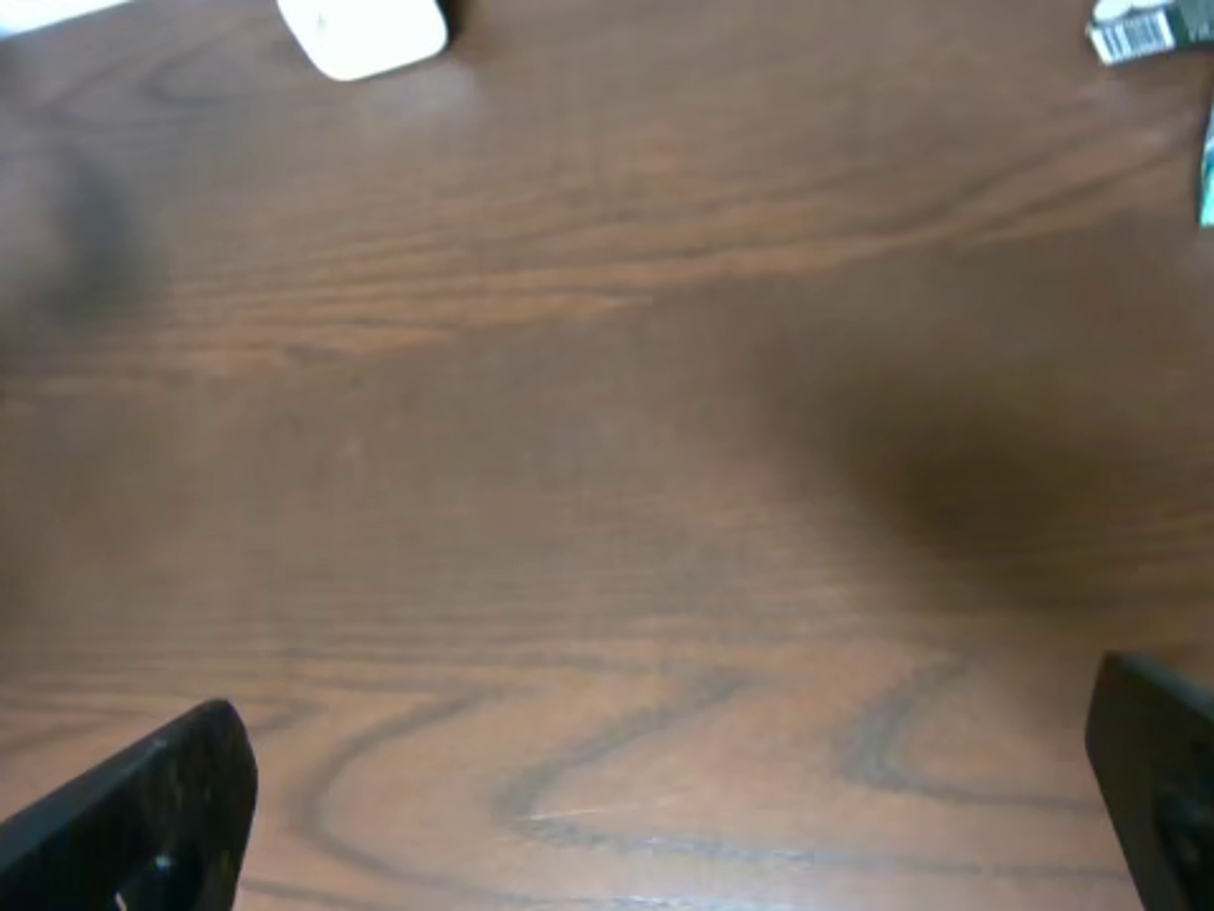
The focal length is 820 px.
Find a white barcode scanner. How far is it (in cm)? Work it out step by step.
Position in the image: (362, 36)
Edge pixels: (299, 40), (446, 40)
Apparent size = 446 - 299 = 147 px
Physical size: about 8.5 cm
Distance = focal length * physical size / apparent size = 820 * 8.5 / 147 = 47.4 cm
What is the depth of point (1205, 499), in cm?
30.3
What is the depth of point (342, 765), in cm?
35.1
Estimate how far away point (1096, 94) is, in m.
0.375
